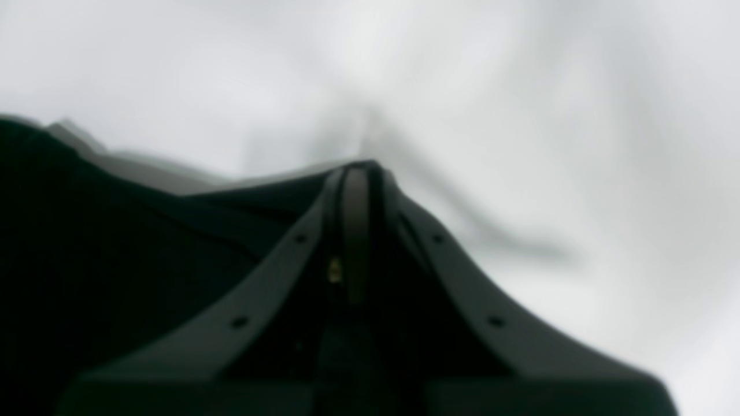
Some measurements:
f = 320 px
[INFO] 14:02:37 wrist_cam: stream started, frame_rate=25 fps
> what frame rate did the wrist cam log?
25 fps
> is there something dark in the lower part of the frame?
Yes, there's a dark area across the lower part.
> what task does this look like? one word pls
Folding
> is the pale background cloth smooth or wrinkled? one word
Wrinkled
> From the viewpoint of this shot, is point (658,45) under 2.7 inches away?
no
